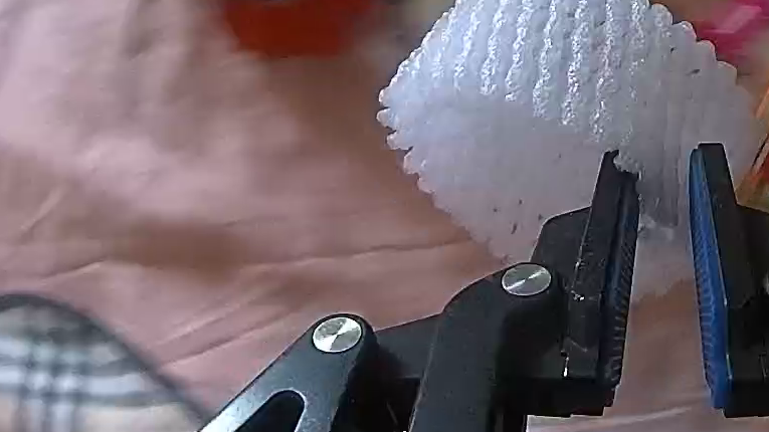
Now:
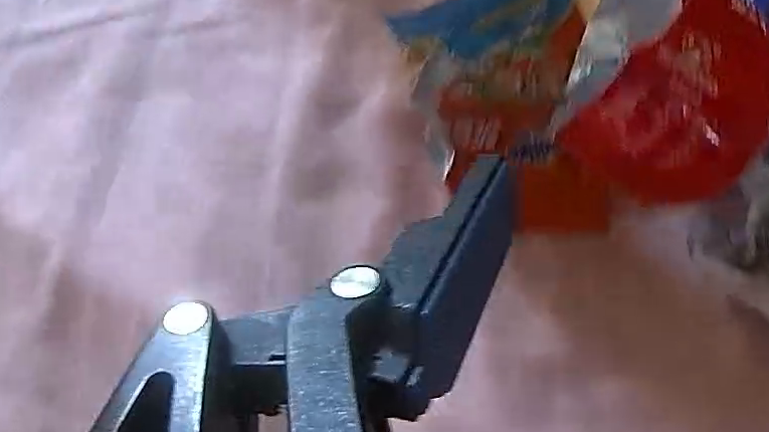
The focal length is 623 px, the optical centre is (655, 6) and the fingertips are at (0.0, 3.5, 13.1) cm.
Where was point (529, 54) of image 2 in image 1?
out of view
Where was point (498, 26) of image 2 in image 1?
out of view
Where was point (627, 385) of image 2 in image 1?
[350, 165]
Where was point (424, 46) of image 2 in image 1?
out of view
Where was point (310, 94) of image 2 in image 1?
out of view
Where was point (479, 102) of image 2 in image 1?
out of view
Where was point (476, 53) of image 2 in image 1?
out of view
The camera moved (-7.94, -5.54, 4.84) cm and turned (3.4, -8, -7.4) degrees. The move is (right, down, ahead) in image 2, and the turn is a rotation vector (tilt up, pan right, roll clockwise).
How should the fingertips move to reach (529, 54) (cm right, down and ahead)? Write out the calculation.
In image 1: out of view, so can't triangulate
Estimated depth ≈ 19.1 cm
Right of the camera = (x - centre x) × depth / focal length = (529 - 655) × 19.1 / 623 = -3.9 cm
Down from the camera = (y - centre y) × depth / focal length = (54 - 6) × 19.1 / 623 = 1.5 cm
From the fingertips = (right, down, depth) - fingertips = (-3.9, 1.5, 19.1) - (0.0, 3.5, 13.1) = (-3.9, -2.0, 6.0) cm
Between the fingers? no
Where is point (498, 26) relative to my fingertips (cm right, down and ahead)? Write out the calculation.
In image 1: out of view, so can't triangulate
Estimated depth ≈ 19.4 cm
Right of the camera = (x - centre x) × depth / focal length = (498 - 655) × 19.4 / 623 = -4.9 cm
Down from the camera = (y - centre y) × depth / focal length = (26 - 6) × 19.4 / 623 = 0.6 cm
From the fingertips = (right, down, depth) - fingertips = (-4.9, 0.6, 19.4) - (0.0, 3.5, 13.1) = (-4.9, -2.9, 6.3) cm
Between the fingers? no
